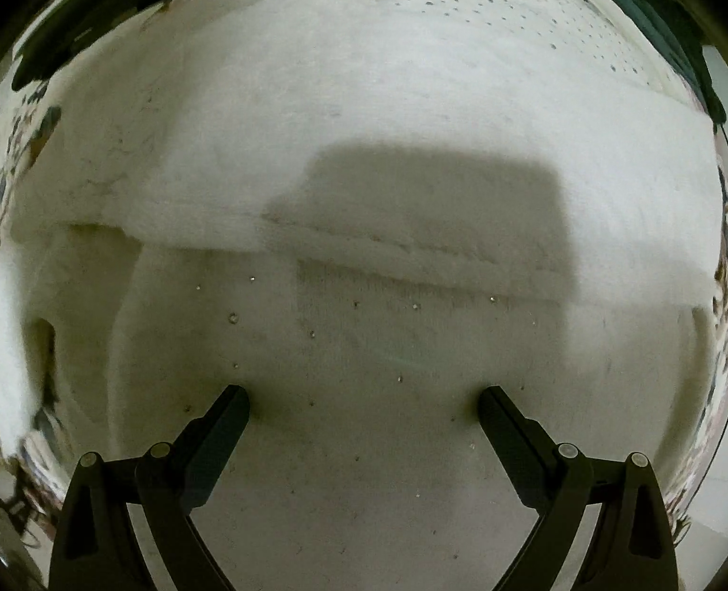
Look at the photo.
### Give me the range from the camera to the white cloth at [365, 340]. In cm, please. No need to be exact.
Roughly 11 centimeters.

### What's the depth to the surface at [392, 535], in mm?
I'd estimate 118 millimeters.

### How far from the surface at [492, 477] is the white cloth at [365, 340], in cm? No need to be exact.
Roughly 10 centimeters in a straight line.

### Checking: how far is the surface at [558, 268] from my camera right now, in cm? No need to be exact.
11 centimeters.

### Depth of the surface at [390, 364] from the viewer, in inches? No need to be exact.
The surface at [390, 364] sits about 4 inches away.

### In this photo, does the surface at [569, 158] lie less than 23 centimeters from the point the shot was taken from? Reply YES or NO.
YES.

